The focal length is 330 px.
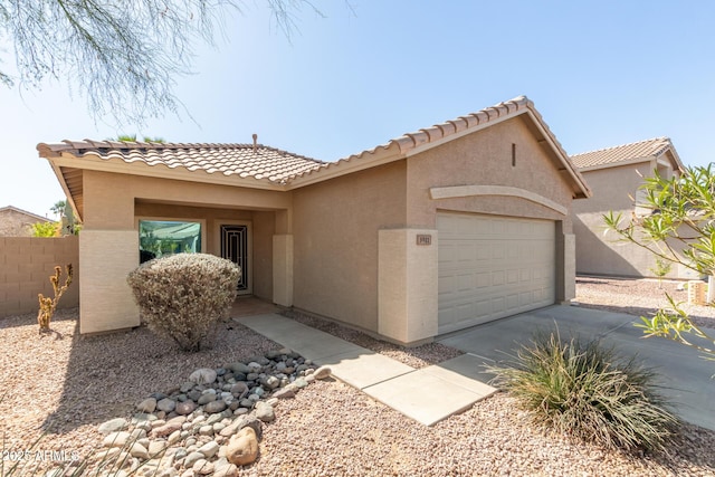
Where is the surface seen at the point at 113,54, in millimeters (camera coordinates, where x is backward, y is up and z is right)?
(-5273, 2984, -3952)

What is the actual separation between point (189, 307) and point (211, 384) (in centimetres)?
166

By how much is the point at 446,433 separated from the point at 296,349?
3.77 meters

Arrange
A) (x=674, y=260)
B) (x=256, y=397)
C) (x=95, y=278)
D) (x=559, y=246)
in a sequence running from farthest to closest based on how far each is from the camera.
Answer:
1. (x=559, y=246)
2. (x=95, y=278)
3. (x=256, y=397)
4. (x=674, y=260)

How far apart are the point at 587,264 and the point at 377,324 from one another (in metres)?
19.7

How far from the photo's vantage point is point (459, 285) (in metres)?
8.30

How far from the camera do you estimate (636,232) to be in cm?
1803

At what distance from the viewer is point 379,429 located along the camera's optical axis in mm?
4027

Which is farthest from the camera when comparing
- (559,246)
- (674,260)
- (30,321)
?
(559,246)

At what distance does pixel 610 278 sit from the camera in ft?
62.6

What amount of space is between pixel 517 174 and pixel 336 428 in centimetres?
853

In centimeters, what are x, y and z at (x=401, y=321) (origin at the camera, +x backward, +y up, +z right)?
(-690, -175, 93)

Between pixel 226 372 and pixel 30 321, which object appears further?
pixel 30 321

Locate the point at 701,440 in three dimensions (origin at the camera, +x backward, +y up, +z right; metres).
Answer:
(-3.85, -2.39, 4.06)

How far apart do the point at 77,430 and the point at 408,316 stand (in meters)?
5.35

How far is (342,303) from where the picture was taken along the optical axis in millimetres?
8586

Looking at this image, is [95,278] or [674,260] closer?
[674,260]

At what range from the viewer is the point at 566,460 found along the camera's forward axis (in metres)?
3.51

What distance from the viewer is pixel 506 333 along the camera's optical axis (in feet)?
26.6

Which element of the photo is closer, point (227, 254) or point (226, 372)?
point (226, 372)

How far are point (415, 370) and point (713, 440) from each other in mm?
3749

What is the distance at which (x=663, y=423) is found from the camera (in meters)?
3.91

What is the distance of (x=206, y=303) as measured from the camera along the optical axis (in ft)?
20.8
